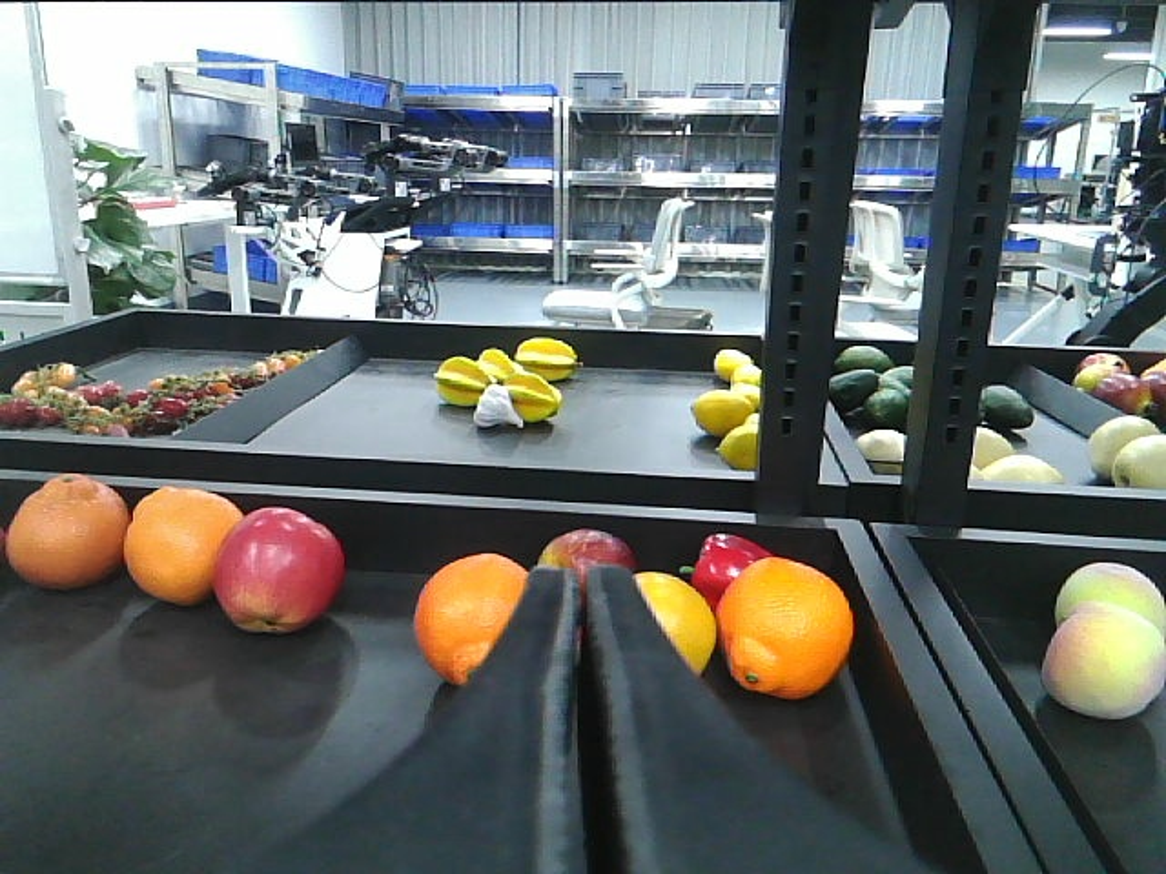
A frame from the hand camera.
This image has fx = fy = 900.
the dark red apple near (281, 563) - width (centimetres): 9.1
depth at the red pepper (centimetres): 70.6
